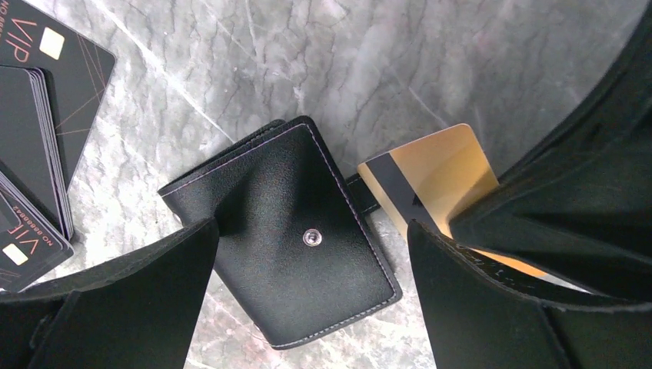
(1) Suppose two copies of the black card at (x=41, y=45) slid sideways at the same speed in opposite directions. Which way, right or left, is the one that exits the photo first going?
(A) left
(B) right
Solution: A
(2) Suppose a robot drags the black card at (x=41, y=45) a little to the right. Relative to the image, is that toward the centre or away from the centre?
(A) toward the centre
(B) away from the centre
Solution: A
